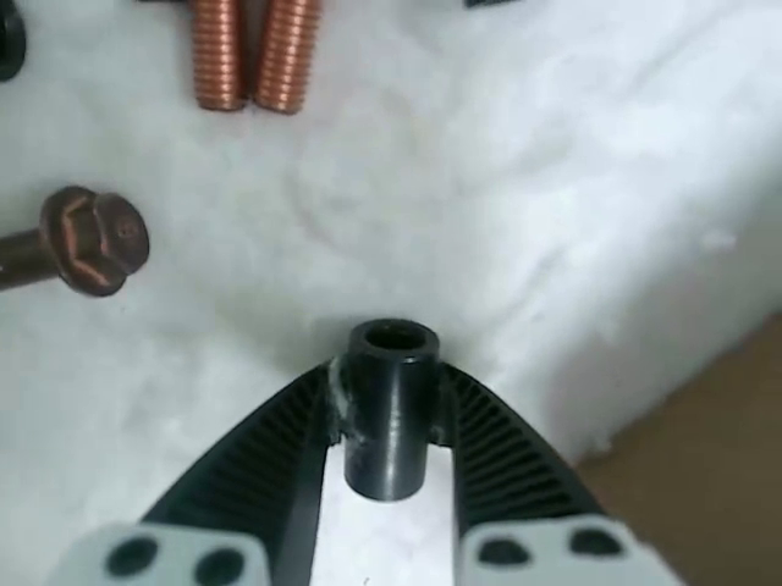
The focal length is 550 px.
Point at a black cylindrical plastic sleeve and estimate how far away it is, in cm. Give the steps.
Position in the image: (391, 421)
Edges: (391, 320), (391, 501)
Size in pixels = 501 − 320 = 181 px
Physical size ≈ 4.1 cm
Distance from the camera = focal length × physical size / size in pixels = 550 × 4.1 / 181 = 12.5 cm
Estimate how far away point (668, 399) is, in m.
0.13
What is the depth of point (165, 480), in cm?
14.5
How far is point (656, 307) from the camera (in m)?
0.12
